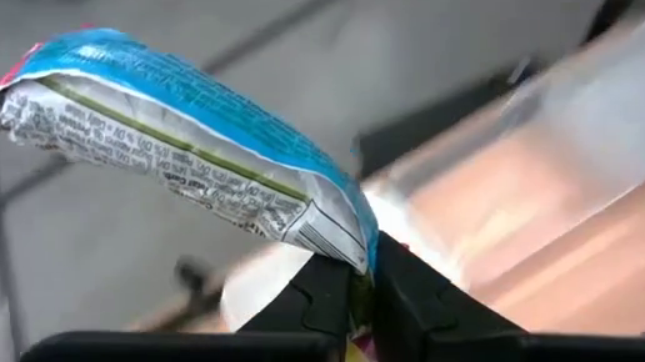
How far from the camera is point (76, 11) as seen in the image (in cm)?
209.4

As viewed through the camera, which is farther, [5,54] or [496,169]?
[5,54]

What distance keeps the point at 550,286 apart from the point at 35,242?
1770 millimetres

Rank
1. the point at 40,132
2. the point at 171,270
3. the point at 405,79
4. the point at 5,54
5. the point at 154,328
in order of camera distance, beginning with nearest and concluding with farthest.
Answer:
1. the point at 40,132
2. the point at 154,328
3. the point at 171,270
4. the point at 405,79
5. the point at 5,54

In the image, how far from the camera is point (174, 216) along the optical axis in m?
1.480

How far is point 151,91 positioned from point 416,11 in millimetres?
1791

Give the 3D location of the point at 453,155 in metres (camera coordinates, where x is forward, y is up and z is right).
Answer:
(0.463, 0.029, 0.147)

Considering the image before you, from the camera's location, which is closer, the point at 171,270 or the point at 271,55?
the point at 171,270

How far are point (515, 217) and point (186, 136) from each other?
43.6cm

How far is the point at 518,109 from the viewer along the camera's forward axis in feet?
1.486

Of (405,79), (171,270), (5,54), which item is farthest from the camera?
(5,54)

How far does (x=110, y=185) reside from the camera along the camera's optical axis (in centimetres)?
158.7

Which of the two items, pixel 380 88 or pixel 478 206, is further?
pixel 380 88

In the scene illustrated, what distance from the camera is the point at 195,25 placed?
6.173 ft

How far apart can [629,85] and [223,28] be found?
66.75 inches

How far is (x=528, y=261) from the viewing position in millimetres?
427

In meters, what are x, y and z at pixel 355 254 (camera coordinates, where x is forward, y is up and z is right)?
(0.089, -0.016, 0.007)

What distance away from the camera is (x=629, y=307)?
39.5cm

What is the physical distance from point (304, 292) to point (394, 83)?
5.090ft

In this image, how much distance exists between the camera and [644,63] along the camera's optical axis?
47.7cm

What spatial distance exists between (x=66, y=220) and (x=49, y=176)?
0.253 metres

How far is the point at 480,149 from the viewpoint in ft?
1.565

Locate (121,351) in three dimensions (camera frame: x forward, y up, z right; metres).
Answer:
(0.035, -0.015, -0.018)
